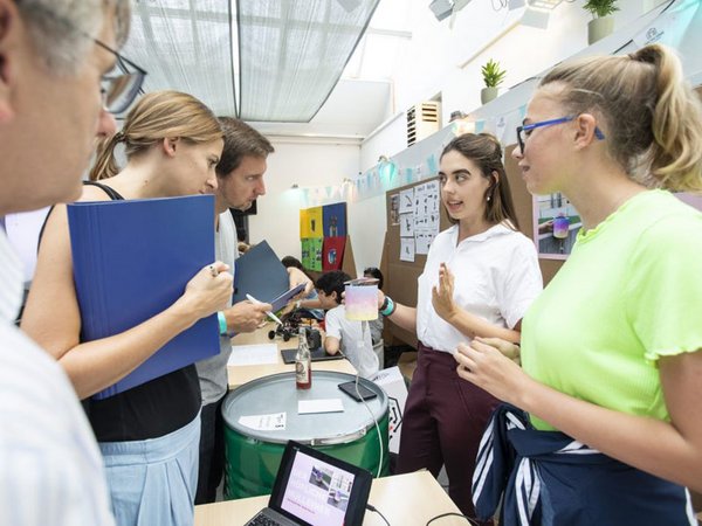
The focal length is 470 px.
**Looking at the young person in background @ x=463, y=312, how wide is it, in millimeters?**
Best guess: 487 millimeters.

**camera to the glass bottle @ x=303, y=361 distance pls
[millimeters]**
Around 1745 millimeters.

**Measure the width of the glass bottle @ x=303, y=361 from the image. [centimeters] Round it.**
6 centimeters wide.

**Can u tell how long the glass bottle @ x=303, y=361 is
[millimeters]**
I make the glass bottle @ x=303, y=361 about 235 millimeters.

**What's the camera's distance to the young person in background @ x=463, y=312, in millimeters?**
1535 millimeters.

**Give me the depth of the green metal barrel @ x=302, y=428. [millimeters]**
1473 millimeters, roughly.

